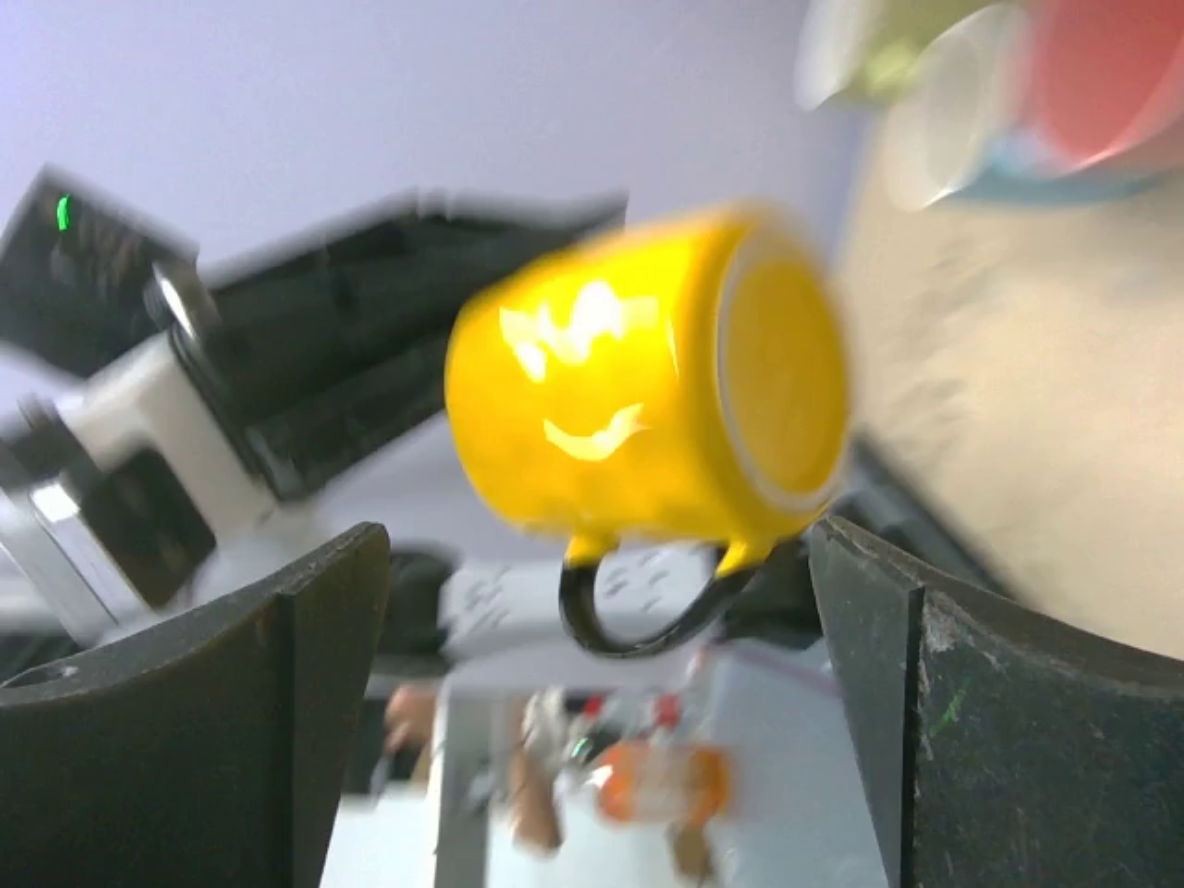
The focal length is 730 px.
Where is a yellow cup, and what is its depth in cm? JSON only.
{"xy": [648, 387], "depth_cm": 16.2}
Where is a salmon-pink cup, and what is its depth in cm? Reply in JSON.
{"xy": [1107, 56], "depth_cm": 25.6}
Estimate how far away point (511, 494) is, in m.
0.21
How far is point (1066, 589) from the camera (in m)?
0.39
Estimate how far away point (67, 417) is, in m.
0.18
